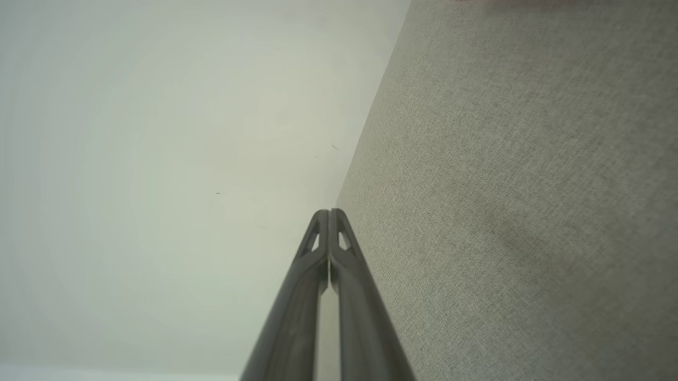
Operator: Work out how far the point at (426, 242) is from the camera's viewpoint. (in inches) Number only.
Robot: 8.4
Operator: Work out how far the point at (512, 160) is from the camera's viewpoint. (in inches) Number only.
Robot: 6.1
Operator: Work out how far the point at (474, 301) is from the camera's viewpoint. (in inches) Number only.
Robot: 6.4
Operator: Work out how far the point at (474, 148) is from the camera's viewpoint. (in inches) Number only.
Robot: 7.3
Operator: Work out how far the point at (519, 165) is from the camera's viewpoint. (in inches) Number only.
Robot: 5.9
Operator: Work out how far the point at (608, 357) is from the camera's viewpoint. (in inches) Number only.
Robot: 3.9
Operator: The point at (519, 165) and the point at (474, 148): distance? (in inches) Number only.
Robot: 1.6
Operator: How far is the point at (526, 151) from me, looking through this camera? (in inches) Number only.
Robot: 5.8
